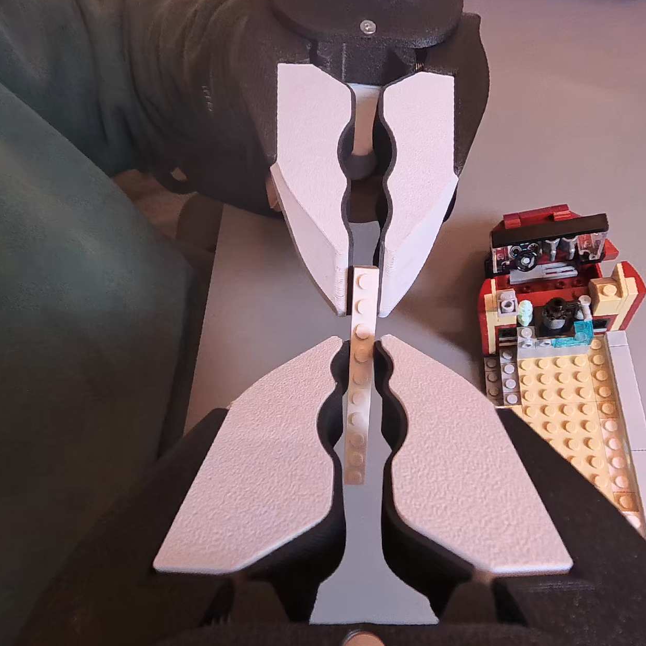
Of the green sleeve at [27, 48] and the long tan plate at [361, 382], which one is farther from the camera?
=> The green sleeve
Please determine how far apart the long tan plate at [361, 382] and the green sleeve at [27, 48] are. A rough figure will do.
=> Approx. 32 centimetres
Is distance camera to pixel [320, 521] smaller than 20 centimetres?
=> Yes
From the camera's point of view, is pixel [461, 108] more than 11 centimetres away?
=> Yes
Find the distance between pixel [601, 169] and the camera. A rough figure will do.
=> Approx. 26 centimetres
Which is nearest the camera out of pixel [496, 364] and pixel [228, 226]?
=> Pixel [496, 364]
